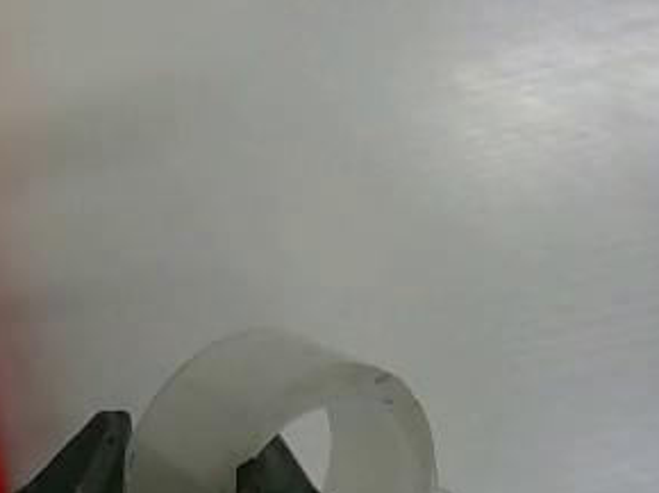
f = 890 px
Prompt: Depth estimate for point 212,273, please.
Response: approx. 29.3 centimeters

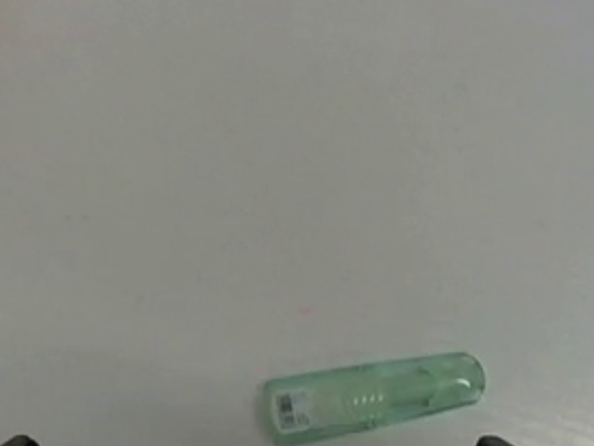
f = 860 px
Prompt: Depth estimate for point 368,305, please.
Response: approx. 34.0 centimeters

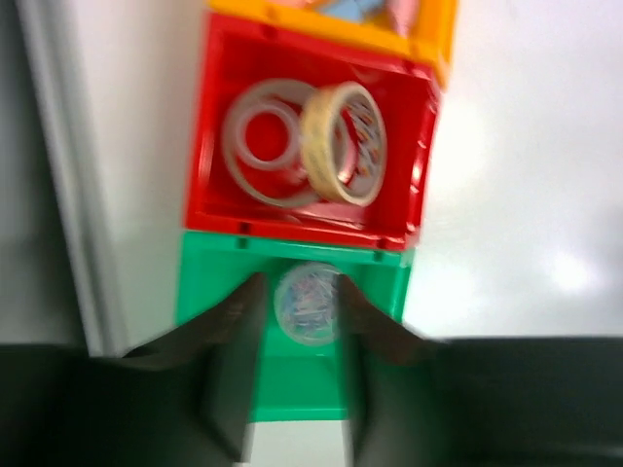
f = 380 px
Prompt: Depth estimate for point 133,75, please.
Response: approx. 27.1 centimeters

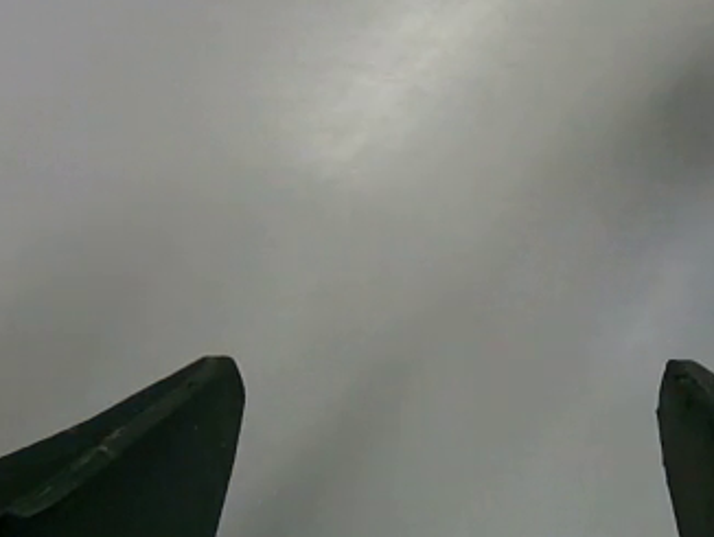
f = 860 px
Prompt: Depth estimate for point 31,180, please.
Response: approx. 28.1 centimeters

